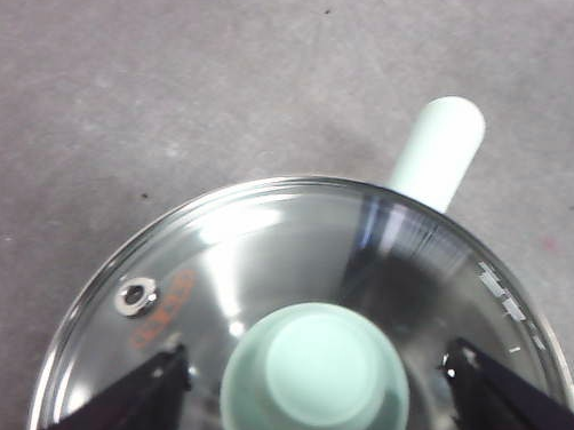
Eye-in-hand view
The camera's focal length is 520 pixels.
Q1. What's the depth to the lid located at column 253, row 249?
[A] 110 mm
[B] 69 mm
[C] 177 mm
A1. [C]

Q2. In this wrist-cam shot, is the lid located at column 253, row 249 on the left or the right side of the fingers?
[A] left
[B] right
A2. [A]

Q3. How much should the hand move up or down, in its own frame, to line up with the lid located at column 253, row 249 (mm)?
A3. Up: 4 mm

